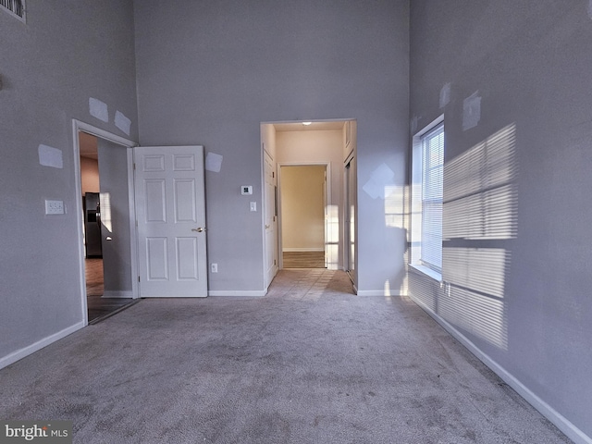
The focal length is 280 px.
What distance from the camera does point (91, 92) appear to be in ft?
9.77

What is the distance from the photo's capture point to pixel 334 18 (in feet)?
11.7

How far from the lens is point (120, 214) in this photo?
375cm

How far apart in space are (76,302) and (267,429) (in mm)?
2391

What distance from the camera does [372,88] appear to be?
11.8ft

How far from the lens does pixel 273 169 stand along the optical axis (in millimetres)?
4887

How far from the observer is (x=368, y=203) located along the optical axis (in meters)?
3.64

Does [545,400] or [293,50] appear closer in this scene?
[545,400]

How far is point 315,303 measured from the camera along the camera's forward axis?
347 cm

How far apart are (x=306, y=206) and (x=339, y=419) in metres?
6.98

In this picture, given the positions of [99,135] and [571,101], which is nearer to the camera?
[571,101]

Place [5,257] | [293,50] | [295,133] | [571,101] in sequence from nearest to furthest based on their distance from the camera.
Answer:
[571,101] → [5,257] → [293,50] → [295,133]

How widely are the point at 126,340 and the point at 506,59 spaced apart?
11.9ft

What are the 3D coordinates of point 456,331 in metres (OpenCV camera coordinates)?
(1.38, 0.95, 2.45)

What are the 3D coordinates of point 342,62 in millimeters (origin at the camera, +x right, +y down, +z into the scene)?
(591, -2018, 3596)

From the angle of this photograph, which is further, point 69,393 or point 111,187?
point 111,187

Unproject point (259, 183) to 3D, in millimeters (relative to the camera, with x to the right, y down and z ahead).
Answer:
(-480, -504, 3736)

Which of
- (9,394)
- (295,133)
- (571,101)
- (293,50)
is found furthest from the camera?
(295,133)

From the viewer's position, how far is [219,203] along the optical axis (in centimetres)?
377

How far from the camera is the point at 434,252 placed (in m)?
3.17

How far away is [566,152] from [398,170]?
7.26 ft

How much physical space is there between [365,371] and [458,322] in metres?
1.02

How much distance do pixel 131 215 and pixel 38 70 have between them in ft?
5.82
